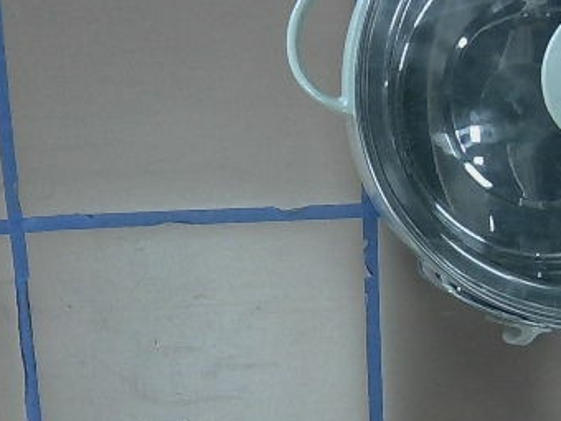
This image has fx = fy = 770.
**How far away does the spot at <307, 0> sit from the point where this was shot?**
It's 39.3 cm away.

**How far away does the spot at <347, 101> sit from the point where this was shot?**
It's 38.6 cm away.

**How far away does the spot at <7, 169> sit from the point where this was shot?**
It's 53.9 cm away.

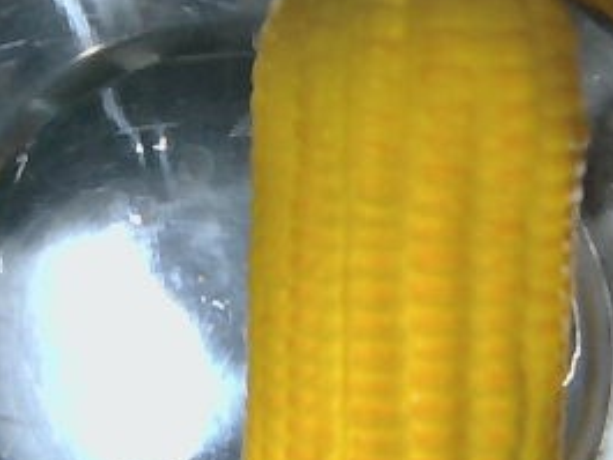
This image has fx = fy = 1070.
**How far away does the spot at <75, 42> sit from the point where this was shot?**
It's 19.9 cm away.

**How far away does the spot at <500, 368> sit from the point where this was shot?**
It's 15.4 cm away.

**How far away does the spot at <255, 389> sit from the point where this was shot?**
It's 17.2 cm away.

